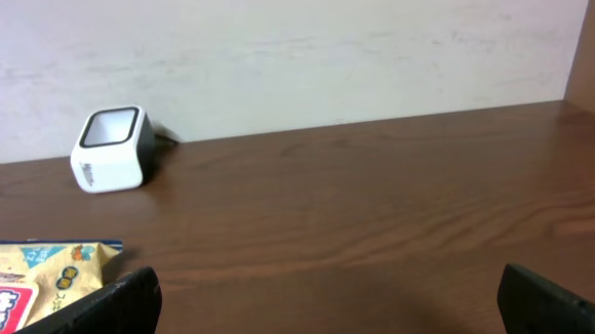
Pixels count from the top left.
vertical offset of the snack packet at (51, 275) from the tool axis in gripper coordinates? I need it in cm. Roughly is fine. Move the gripper 12 centimeters down.
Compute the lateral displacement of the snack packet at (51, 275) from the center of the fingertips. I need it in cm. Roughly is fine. 23 centimeters left, more or less.
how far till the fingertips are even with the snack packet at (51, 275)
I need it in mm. Estimated 147 millimeters.
